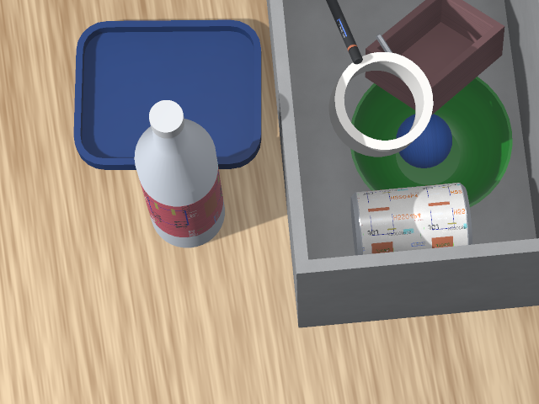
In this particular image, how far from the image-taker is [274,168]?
1982mm

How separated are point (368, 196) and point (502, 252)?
0.570 ft

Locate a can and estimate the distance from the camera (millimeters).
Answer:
(411, 219), 1829 millimeters

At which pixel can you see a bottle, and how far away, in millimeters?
(179, 178), 1763 millimeters

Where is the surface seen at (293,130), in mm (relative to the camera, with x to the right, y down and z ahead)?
(22, -65, 1761)

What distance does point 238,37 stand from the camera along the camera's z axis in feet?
6.627

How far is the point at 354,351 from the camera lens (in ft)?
6.318

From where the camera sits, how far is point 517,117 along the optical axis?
6.523 feet

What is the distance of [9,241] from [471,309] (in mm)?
472

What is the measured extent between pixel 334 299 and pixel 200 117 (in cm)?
27.9

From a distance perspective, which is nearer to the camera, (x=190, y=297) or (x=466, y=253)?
(x=466, y=253)

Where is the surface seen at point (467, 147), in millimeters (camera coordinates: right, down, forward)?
(203, -56, 1974)

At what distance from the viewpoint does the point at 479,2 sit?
2.025 meters

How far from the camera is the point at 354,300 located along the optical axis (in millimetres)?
1840

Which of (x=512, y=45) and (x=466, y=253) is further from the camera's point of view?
(x=512, y=45)

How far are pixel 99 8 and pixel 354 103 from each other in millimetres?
289

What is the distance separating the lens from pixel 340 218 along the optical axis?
77.24 inches

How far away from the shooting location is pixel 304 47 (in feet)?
6.612
